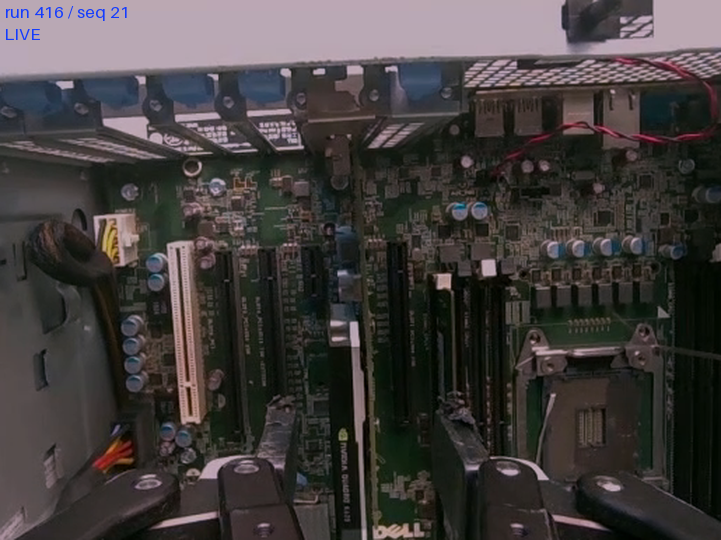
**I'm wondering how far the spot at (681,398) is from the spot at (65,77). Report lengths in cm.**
Roughly 30.4 cm

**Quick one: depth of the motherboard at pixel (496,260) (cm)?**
Roughly 25.8 cm

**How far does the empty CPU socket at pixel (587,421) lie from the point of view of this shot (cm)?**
Roughly 28.5 cm

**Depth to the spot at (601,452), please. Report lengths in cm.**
Roughly 28.6 cm

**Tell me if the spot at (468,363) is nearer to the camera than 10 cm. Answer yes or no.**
No

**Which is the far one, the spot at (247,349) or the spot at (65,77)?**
The spot at (247,349)

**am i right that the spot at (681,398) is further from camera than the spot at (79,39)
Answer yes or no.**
Yes

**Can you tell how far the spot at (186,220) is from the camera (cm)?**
Roughly 26.1 cm

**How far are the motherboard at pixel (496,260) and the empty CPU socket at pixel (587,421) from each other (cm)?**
Roughly 10.0 cm

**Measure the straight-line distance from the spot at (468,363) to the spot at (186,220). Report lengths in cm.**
Roughly 15.4 cm

